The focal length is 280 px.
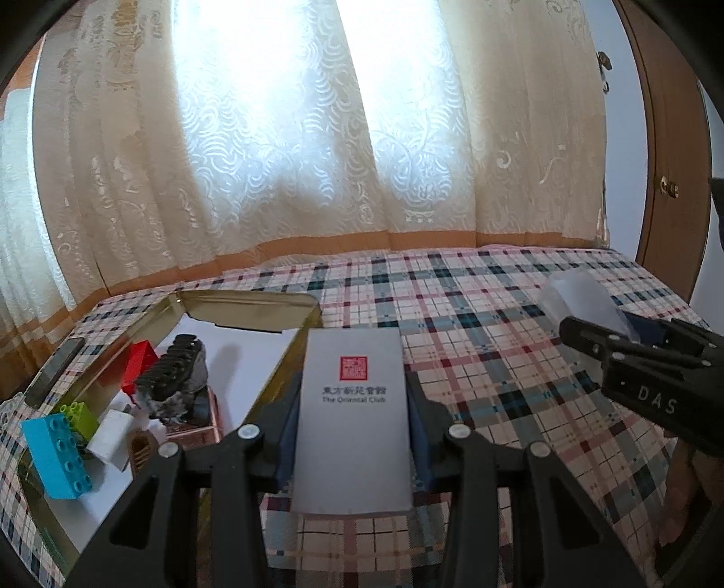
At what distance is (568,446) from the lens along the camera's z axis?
12.8 cm

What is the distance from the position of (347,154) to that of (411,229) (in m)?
0.151

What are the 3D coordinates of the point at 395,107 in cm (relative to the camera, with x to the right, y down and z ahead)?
(5.6, -27.2, 29.7)

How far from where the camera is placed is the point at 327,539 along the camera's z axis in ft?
0.357

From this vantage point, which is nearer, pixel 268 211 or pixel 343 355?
pixel 343 355

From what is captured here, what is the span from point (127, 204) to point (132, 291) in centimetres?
18.4

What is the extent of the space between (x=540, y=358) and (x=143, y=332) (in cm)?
39.3

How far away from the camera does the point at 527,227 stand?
1.305 feet

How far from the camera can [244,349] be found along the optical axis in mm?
249

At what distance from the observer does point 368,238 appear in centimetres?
41.4

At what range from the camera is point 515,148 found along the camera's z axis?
12.63 inches

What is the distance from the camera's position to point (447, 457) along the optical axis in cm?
7.0

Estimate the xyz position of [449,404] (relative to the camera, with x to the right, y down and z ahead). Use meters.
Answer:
(0.068, 0.068, 0.182)

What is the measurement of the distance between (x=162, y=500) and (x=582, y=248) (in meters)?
0.654

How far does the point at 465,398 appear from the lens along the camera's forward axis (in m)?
0.184

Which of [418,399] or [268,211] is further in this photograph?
[268,211]

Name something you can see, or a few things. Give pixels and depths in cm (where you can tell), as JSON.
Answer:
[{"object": "red block", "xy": [140, 362], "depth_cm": 19.2}, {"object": "dark phone", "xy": [54, 371]}, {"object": "plaid bedspread", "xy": [475, 326], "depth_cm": 25.4}, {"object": "copper-coloured tray", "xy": [195, 430], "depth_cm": 14.9}, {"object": "small white block", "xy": [111, 437]}, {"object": "light blue studded building brick", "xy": [54, 457]}]

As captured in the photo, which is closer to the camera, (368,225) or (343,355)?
(343,355)
